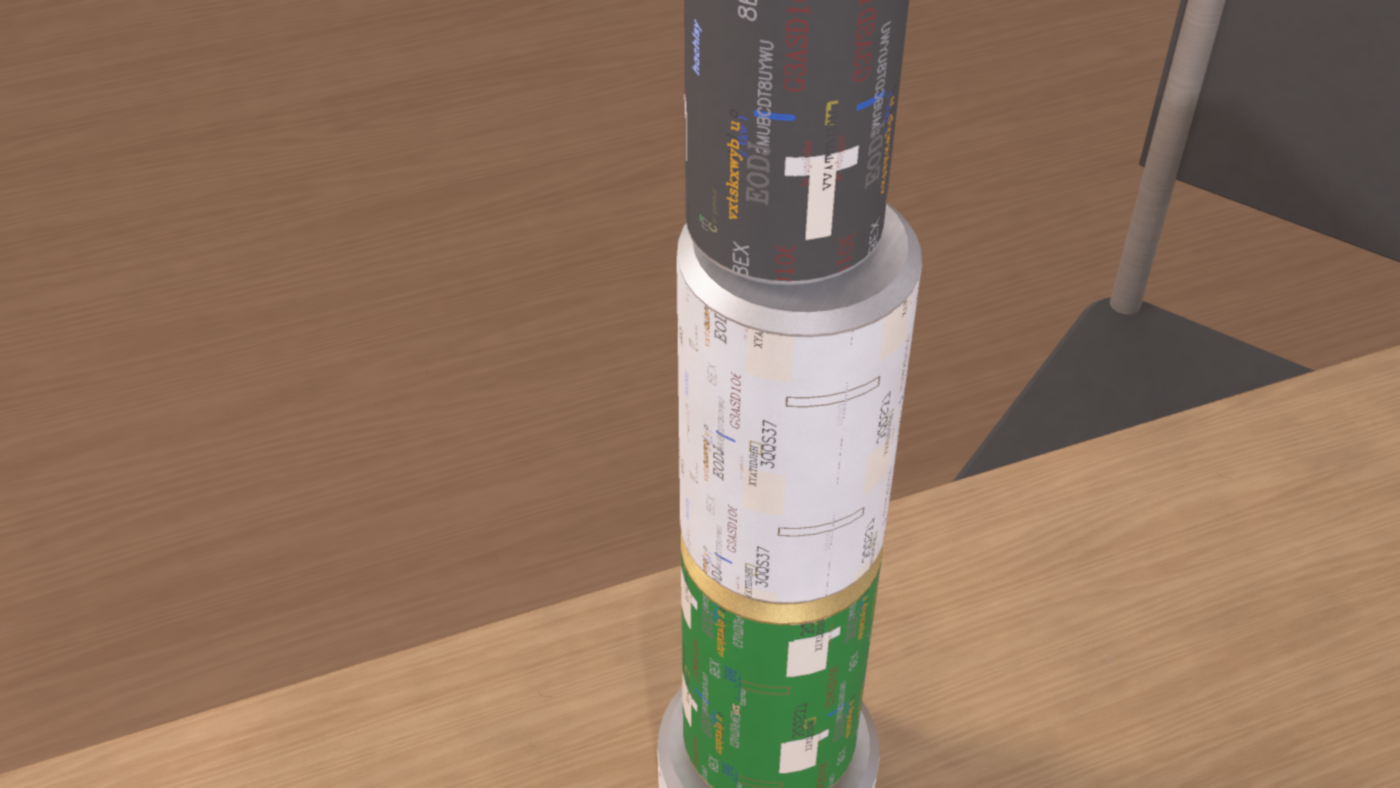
the surface at (1158, 163) distance to camera (cm) ... 128.5
the can at (792, 418) distance to camera (cm) ... 41.1
the surface at (503, 572) distance to camera (cm) ... 177.1
the surface at (357, 752) distance to camera (cm) ... 61.6
